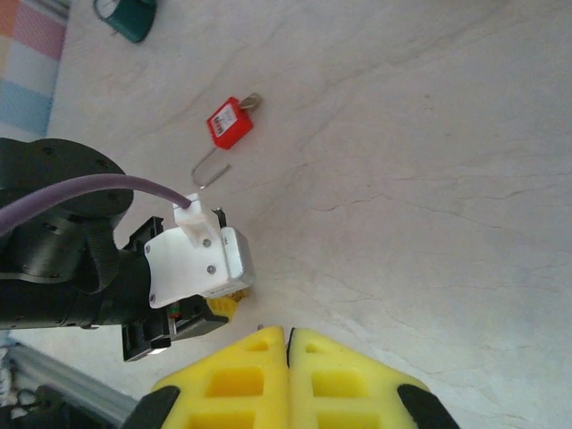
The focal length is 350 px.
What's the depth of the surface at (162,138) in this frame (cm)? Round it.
About 48 cm from the camera.

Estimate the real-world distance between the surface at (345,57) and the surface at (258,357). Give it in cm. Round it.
Looks like 33 cm.

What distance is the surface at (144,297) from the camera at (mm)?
Approximately 255 mm.

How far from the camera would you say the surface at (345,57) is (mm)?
It's roughly 337 mm from the lens.

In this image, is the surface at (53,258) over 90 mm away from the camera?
Yes.

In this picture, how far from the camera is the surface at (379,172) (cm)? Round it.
I'd say 30 cm.

